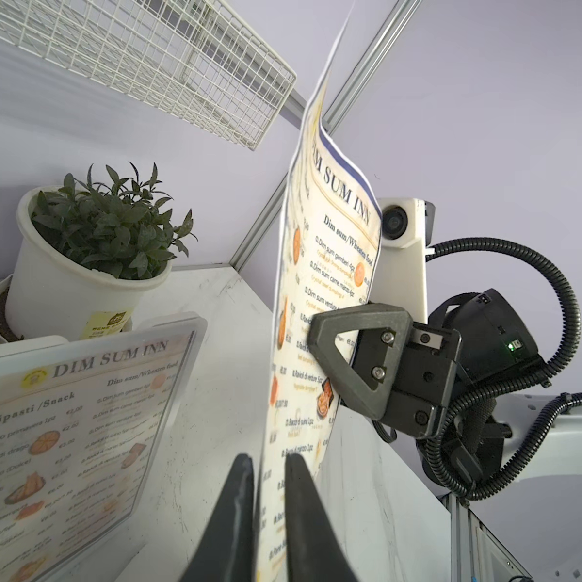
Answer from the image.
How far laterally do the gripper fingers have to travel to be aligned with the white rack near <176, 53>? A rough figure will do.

Left: 117 mm

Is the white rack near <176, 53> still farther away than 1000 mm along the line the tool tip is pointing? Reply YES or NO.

NO

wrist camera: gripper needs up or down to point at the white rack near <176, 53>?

Up

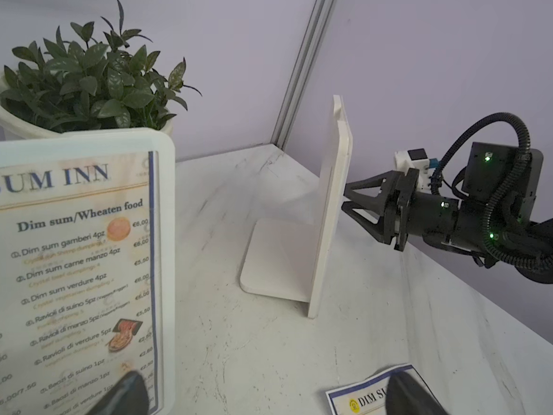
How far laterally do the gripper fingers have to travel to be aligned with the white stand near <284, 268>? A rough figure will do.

Right: 17 mm

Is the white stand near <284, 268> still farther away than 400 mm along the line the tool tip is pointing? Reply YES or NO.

NO

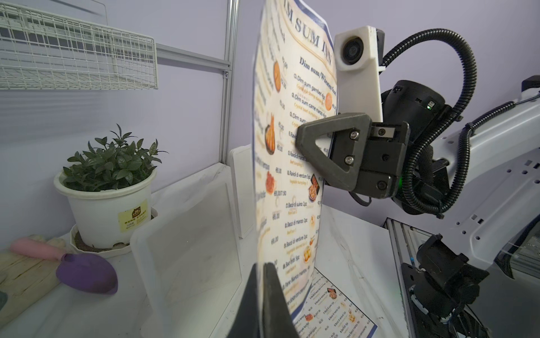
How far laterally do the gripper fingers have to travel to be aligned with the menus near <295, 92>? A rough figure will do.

Right: 20 mm

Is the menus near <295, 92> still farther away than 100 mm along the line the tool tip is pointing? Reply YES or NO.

NO

